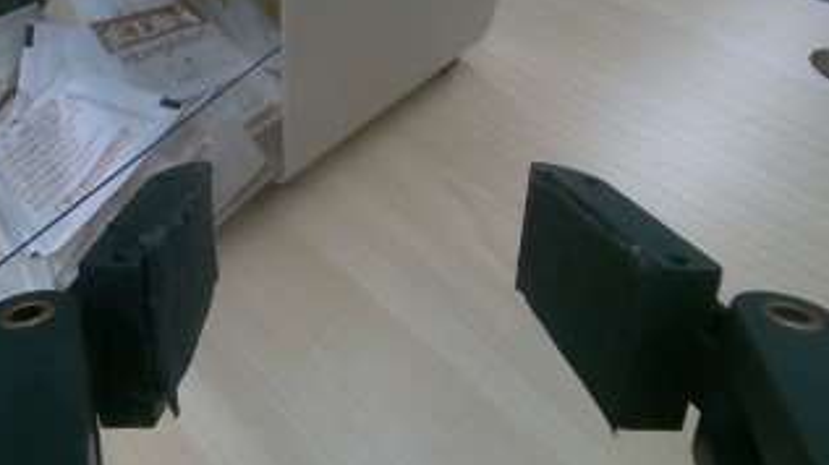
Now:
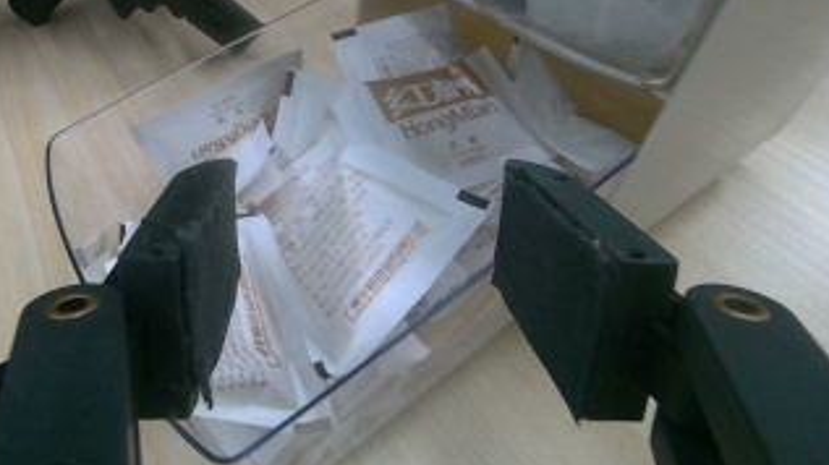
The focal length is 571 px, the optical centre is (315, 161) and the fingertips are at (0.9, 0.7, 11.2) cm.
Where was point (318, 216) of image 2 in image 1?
[26, 132]
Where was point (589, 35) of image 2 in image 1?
out of view
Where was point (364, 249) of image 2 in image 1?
[78, 156]
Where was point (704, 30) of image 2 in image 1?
out of view
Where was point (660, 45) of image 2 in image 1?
out of view
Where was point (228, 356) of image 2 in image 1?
out of view
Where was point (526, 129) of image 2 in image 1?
[239, 47]
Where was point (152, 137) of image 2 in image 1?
out of view
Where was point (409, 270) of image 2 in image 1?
[115, 166]
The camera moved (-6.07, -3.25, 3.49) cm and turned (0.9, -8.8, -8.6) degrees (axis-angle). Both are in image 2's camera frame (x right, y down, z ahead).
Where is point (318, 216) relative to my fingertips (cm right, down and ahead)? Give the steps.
Same point in image 1: (26, 132)
Lens distortion: small
Corrected for the turn = (26, 132) rotated by (-0.9, 8.8, 8.6) degrees = (135, 109)
Shift in x = 135 - 318 = -183 px
Pixels from centre = 135 - 315 = -180 px
Depth = (focal length · move right - pixels from centre · move ahead) / shift = (571 · (-6.07) - (-180) · 3.49) / (-183) = (-3465.97 - (-628.2)) / (-183) = -2837.77 / (-183) = 15.5 cm
Right of the camera = (x - centre x) · depth / focal length = (318 - 315) · 15.5 / 571 = 0.1 cm
Down from the camera = (y - centre y) · depth / focal length = (216 - 161) · 15.5 / 571 = 1.5 cm
From the fingertips = (right, down, depth) - fingertips = (0.1, 1.5, 15.5) - (0.9, 0.7, 11.2) = (-0.8, 0.8, 4.3) cm
Between the fingers? no
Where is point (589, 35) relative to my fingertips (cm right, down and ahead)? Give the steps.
Same point in image 1: out of view, so can't triangulate
Depth ≈ 13.7 cm
Right of the camera = (x - centre x) · depth / focal length = (589 - 315) · 13.7 / 571 = 6.6 cm
Down from the camera = (y - centre y) · depth / focal length = (35 - 161) · 13.7 / 571 = -3.0 cm
From the fingertips = (right, down, depth) - fingertips = (6.6, -3.0, 13.7) - (0.9, 0.7, 11.2) = (5.7, -3.7, 2.5) cm
Between the fingers? no
